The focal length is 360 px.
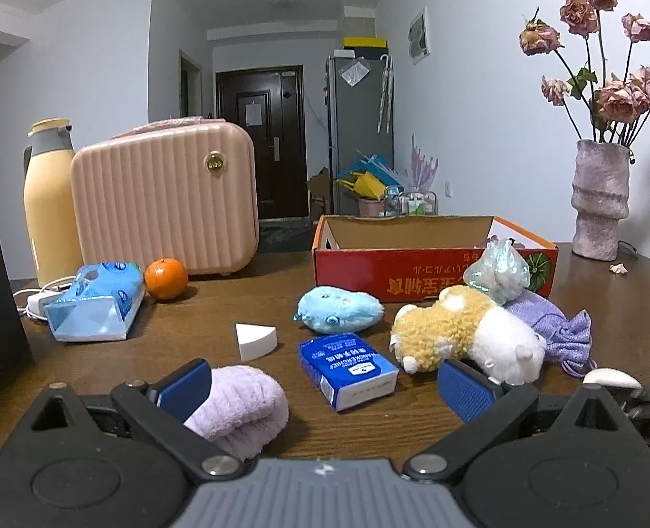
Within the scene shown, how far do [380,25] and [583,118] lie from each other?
9.428 ft

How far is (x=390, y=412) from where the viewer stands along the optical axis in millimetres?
247

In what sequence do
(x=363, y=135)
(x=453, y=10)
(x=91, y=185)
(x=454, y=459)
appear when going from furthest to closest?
(x=363, y=135) > (x=453, y=10) > (x=91, y=185) > (x=454, y=459)

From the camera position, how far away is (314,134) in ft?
15.11

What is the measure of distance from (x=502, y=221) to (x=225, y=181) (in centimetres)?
47.2

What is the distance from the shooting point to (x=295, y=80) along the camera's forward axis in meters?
4.34

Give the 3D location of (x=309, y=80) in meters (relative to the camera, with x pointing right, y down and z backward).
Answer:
(-0.206, -2.485, -4.352)

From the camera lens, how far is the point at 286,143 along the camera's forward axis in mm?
4608

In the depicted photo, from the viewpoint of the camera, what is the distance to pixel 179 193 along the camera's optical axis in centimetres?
48.5

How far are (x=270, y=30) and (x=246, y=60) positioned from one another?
54.4 centimetres

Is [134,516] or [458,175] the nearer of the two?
[134,516]

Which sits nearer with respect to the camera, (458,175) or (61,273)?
(61,273)

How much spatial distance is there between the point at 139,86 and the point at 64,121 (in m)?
2.29

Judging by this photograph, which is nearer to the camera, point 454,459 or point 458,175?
point 454,459

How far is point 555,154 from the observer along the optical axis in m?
0.96

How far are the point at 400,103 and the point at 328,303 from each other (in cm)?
274.4

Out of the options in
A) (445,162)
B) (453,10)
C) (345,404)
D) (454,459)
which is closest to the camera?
(454,459)

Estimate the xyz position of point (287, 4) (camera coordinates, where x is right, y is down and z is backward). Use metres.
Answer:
(-0.422, -2.961, -3.249)

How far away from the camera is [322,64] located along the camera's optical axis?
427.9cm

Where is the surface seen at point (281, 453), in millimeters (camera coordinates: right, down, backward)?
(-29, 126, -211)

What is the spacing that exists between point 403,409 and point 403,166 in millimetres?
2740

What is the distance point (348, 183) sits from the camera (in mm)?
2815

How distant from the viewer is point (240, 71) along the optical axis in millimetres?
4223
